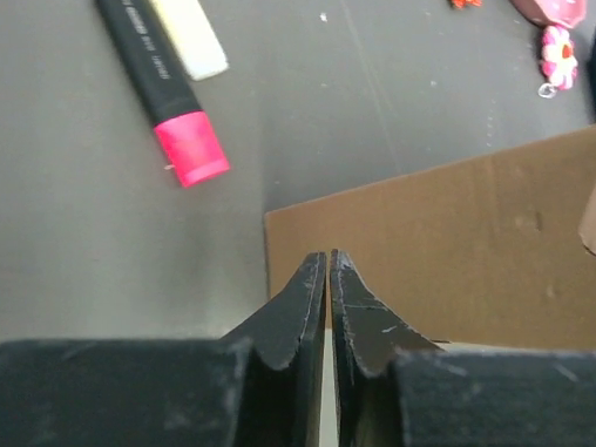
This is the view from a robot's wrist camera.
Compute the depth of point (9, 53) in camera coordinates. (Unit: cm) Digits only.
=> 20.3
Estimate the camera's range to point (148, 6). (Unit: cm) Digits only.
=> 23.1
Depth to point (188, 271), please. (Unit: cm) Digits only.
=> 23.3
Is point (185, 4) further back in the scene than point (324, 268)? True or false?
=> True
